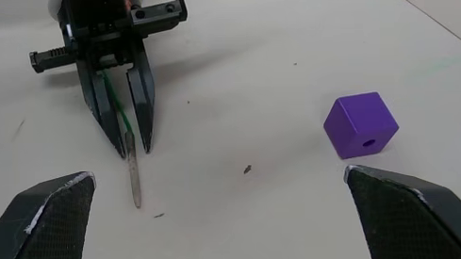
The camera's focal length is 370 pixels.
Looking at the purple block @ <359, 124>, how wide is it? 39mm
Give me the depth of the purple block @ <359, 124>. 215mm
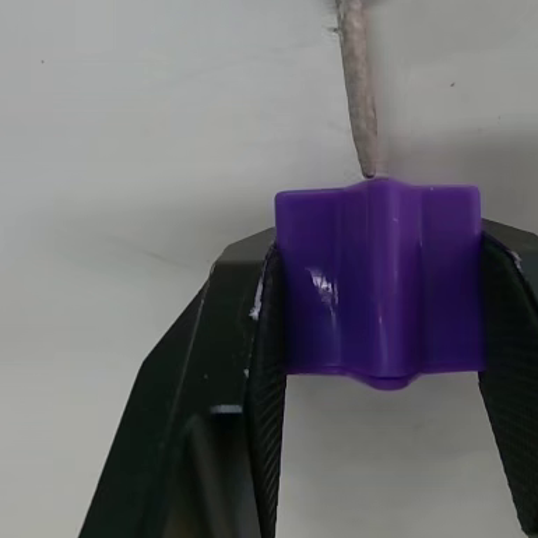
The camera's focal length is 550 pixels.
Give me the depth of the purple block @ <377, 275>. 76mm
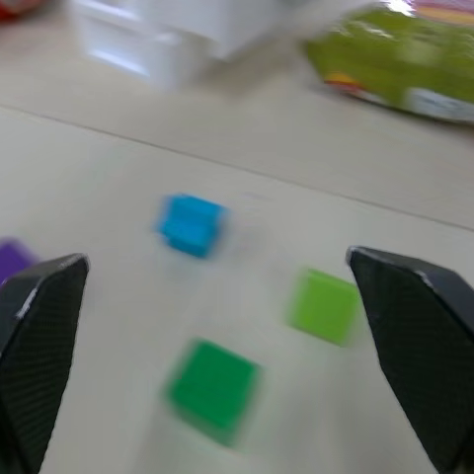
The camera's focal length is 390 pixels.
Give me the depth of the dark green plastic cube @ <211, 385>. 148mm
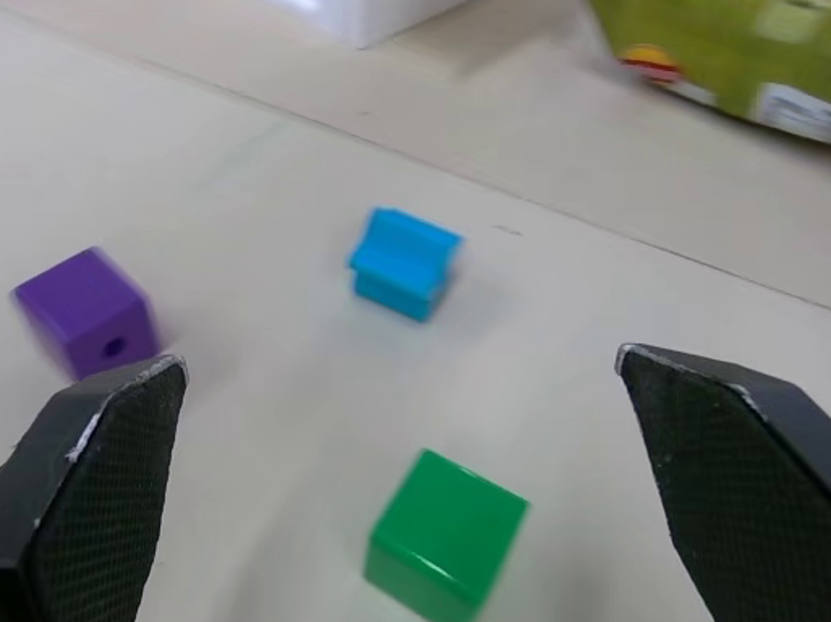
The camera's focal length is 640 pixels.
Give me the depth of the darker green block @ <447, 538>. 142mm
